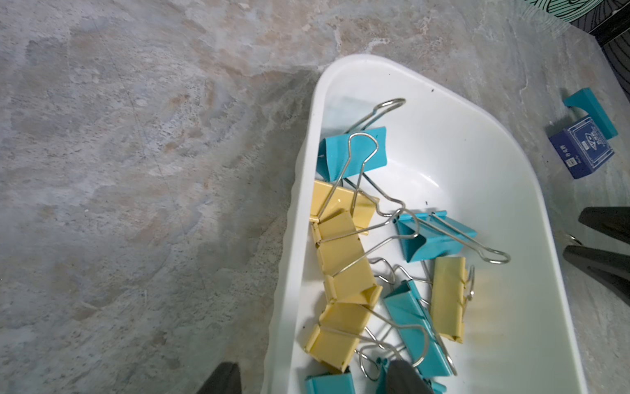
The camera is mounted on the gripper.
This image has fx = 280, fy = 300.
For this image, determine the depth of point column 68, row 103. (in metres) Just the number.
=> 0.150
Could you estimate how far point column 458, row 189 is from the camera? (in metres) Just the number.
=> 0.220
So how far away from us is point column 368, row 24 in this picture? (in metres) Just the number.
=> 0.286
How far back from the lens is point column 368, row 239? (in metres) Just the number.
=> 0.190
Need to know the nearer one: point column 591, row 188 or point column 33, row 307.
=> point column 33, row 307
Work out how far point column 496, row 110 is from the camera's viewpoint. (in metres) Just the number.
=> 0.329
